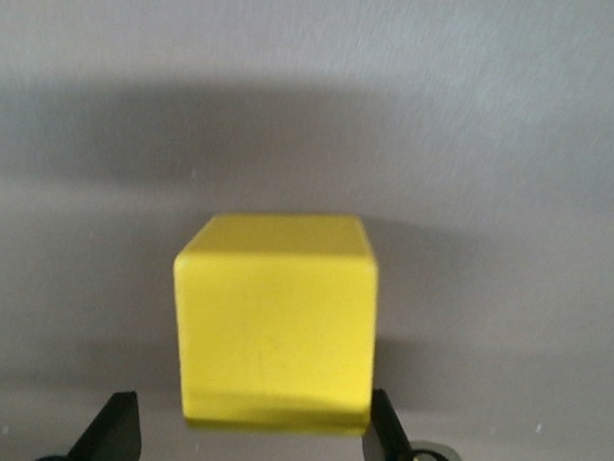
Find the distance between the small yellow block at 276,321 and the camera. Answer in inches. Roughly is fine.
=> approx. 5 in
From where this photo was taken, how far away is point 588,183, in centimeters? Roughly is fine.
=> approx. 16 cm
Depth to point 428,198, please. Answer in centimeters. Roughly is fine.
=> approx. 16 cm
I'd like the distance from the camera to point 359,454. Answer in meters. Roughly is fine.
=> approx. 0.18 m
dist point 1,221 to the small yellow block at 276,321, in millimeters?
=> approx. 112 mm
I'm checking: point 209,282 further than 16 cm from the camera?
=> no
